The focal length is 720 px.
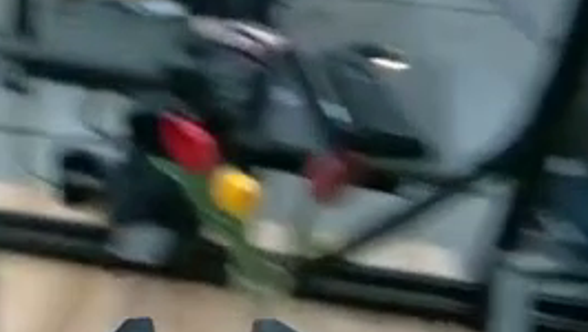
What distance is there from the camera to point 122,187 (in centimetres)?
65.8

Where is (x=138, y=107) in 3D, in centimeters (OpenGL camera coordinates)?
(-14.5, 5.5, -65.7)

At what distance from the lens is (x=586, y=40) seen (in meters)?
0.756

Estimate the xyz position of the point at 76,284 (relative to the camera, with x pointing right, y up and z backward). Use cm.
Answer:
(-26.1, -14.1, -82.3)

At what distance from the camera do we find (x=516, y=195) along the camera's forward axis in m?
0.838

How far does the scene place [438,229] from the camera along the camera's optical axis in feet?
3.285

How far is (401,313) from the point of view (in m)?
0.847

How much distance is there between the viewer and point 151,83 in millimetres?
692

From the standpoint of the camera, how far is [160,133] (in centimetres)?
65.7

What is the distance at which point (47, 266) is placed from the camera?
847mm

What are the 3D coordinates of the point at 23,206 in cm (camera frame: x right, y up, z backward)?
(-36.6, -5.3, -92.3)

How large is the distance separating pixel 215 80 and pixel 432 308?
1.179 ft

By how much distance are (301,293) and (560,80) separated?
0.345 metres

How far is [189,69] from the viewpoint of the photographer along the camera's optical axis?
29.23 inches
